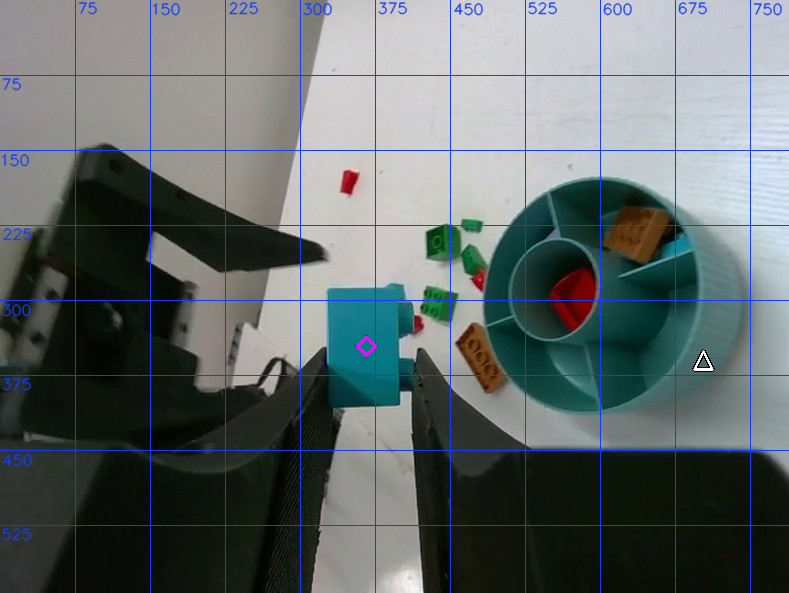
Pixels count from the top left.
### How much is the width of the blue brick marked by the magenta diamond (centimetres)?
2 centimetres.

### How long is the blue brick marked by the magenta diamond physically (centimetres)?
3 centimetres.

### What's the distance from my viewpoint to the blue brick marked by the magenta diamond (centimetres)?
13 centimetres.

